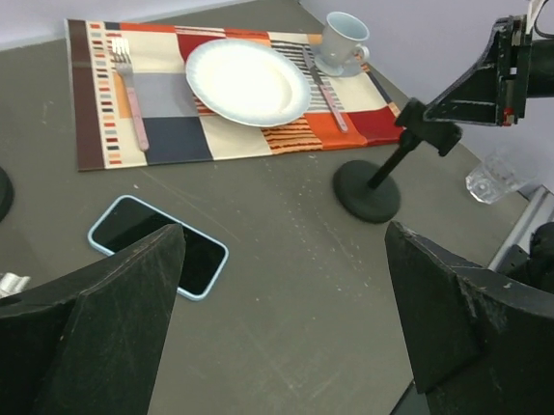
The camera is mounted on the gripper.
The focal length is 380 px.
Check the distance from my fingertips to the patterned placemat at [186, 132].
Approximately 17.5 inches.

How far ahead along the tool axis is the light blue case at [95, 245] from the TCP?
Approximately 5.2 inches.

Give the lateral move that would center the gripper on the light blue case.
8.2 inches to the left.

